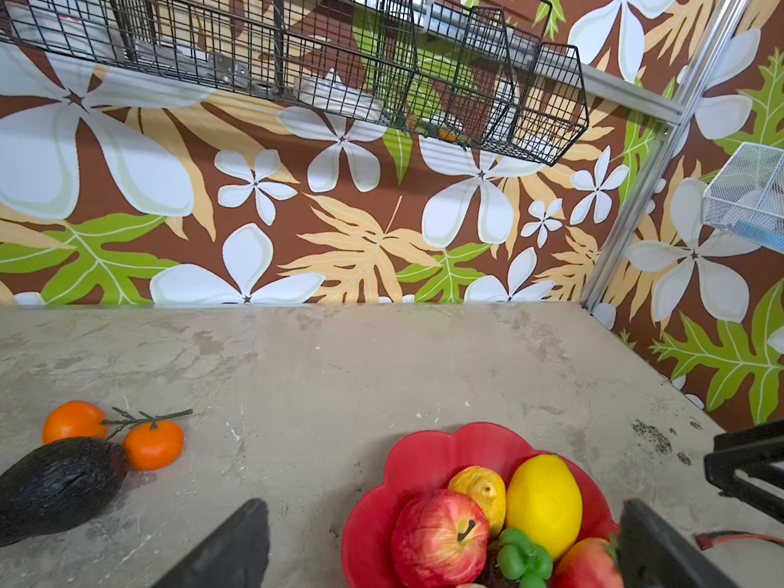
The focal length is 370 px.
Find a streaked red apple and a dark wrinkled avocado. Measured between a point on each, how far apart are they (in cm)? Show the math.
Streaked red apple: at (440, 535), depth ≈ 26.2 cm
Dark wrinkled avocado: at (61, 485), depth ≈ 25.0 cm
Gap in the image plane ≈ 25.9 cm
Depth gap = 26.2 - 25.0 = 1.2 cm
Distance = sqrt(gap in the image plane^2 + depth gap^2) = sqrt(25.9^2 + 1.2^2) = 25.9 cm
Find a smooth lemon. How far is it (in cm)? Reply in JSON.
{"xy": [543, 498], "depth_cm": 32.2}
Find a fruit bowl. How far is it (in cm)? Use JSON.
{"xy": [429, 457], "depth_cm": 36.0}
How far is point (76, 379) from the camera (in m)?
0.373
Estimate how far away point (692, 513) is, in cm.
43.4
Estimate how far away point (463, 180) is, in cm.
61.7
